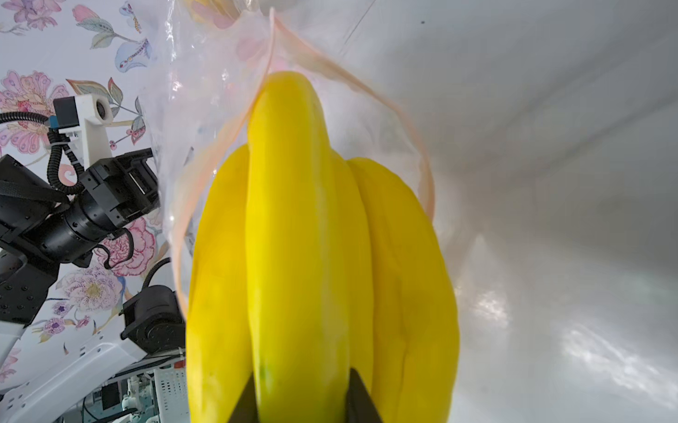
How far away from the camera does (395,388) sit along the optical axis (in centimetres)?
9.7

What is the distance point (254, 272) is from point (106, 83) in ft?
2.58

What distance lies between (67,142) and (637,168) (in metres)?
0.45

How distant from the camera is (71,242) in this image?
31.2cm

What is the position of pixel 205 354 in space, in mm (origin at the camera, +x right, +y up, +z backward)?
(-40, -40, -87)

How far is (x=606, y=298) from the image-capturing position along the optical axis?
123mm

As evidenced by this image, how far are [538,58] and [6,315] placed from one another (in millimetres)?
492

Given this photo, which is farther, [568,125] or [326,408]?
[568,125]

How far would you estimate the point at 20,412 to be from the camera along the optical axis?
354mm

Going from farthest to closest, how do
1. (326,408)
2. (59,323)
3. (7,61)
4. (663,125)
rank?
(59,323)
(7,61)
(663,125)
(326,408)

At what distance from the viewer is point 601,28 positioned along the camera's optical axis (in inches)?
4.53

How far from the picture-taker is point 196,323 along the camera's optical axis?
91mm

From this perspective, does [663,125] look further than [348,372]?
Yes

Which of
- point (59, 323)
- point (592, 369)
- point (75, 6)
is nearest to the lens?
point (592, 369)

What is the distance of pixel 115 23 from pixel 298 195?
2.659 feet

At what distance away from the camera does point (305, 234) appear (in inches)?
2.97

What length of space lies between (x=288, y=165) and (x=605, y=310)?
12.5 cm

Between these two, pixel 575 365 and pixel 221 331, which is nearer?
pixel 221 331

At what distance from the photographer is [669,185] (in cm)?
10.8

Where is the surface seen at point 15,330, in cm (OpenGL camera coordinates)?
(-36.1, -12.5, -30.3)

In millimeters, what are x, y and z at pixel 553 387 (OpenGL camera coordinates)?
(87, -68, -139)

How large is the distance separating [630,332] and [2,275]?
48.6 cm

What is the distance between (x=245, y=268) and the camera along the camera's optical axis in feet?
0.29
